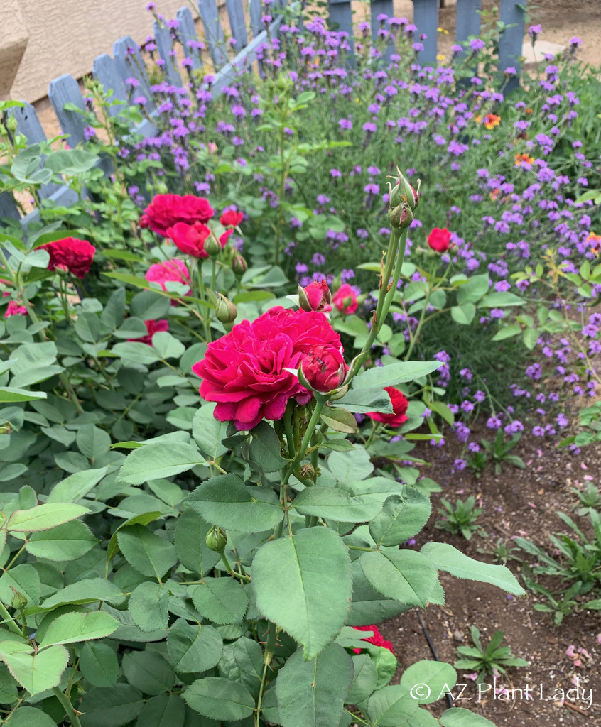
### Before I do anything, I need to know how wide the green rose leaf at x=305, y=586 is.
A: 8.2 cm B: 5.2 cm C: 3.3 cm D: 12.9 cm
B: 5.2 cm

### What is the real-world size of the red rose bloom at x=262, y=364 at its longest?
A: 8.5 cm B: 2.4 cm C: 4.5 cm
A: 8.5 cm

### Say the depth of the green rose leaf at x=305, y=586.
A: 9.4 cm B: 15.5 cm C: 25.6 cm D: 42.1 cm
D: 42.1 cm

